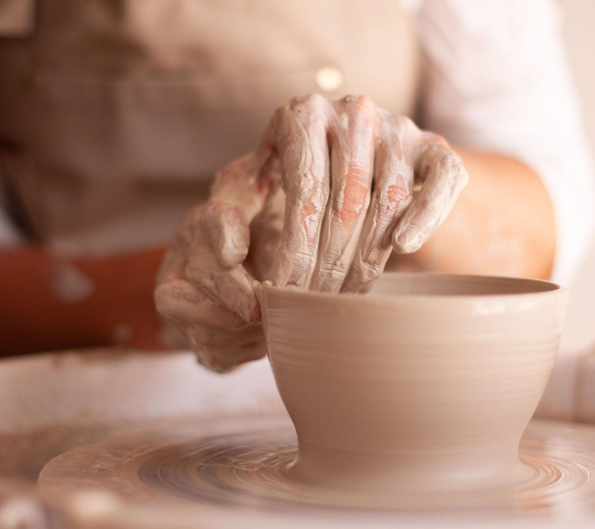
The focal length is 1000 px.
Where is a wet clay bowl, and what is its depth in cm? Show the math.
Pixel: (412, 378)
Edges: (279, 392), (553, 361)
Apparent size = √((553 − 279)² + (392 − 361)²) = 276 px
True size ≈ 11.2 cm
Distance from the camera = focal length × true size ÷ apparent size = 1000 × 11.2 ÷ 276 = 40.6 cm
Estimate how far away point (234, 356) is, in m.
0.501
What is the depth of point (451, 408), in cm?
40.1
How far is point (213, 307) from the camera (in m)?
0.480
